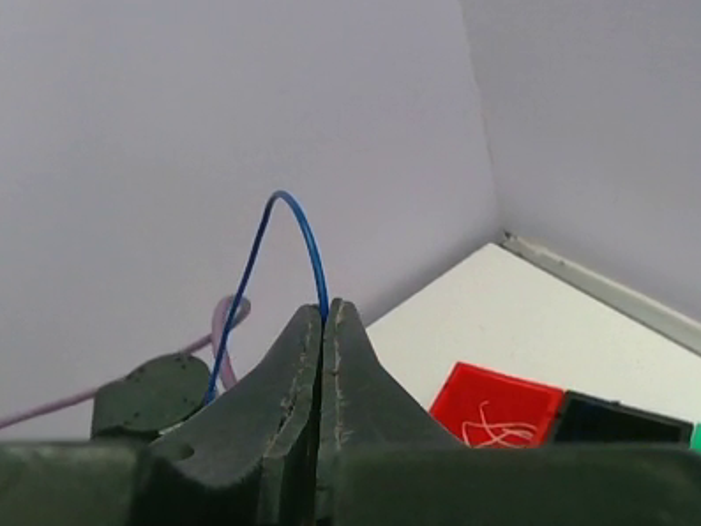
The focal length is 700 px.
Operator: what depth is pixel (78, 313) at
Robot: The depth is 746 millimeters.
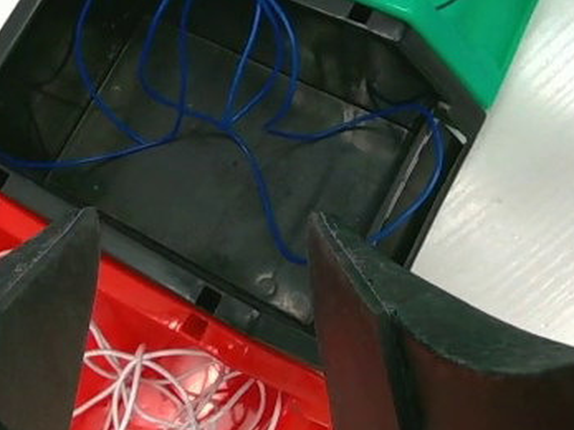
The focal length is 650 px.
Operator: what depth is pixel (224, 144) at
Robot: The depth is 300 millimeters.
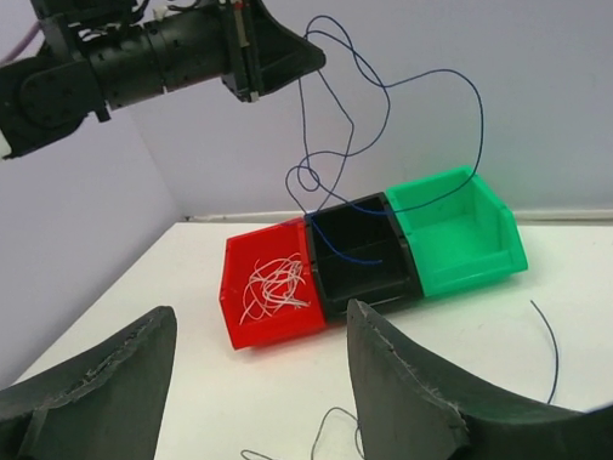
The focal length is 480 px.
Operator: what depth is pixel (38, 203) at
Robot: The depth is 759 millimeters.
